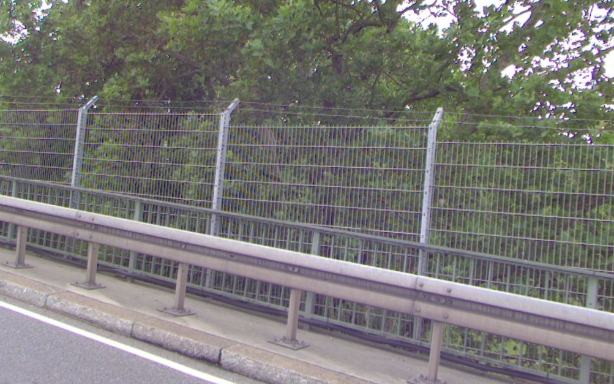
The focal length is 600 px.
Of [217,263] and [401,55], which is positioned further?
[401,55]

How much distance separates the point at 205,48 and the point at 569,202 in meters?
5.54

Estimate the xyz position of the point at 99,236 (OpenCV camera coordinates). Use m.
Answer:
(-2.26, 0.47, 6.52)

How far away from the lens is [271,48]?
24.8 ft

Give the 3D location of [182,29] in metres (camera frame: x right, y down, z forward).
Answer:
(-1.70, -2.13, 8.14)

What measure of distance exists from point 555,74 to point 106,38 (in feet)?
26.7

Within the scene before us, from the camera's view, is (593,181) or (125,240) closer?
(593,181)

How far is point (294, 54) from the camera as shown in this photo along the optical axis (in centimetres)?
785

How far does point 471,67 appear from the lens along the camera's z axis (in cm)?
800

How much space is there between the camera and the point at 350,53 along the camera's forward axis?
25.8ft

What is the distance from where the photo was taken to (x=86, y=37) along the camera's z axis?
11.5 m

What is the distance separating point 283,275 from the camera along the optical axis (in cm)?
533

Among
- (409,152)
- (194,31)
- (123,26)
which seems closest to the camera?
(409,152)

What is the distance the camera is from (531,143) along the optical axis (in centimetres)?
637

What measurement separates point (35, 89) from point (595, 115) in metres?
11.4

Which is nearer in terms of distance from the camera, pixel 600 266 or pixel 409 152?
pixel 600 266

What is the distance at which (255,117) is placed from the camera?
10031mm

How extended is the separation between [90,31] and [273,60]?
5.63m

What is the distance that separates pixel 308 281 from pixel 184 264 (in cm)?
142

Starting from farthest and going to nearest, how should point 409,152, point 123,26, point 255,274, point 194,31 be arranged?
point 123,26
point 194,31
point 409,152
point 255,274

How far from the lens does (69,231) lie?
6.77m

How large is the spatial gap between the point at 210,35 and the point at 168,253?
13.4ft

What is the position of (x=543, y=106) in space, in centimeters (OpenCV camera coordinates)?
(274, -95, 709)
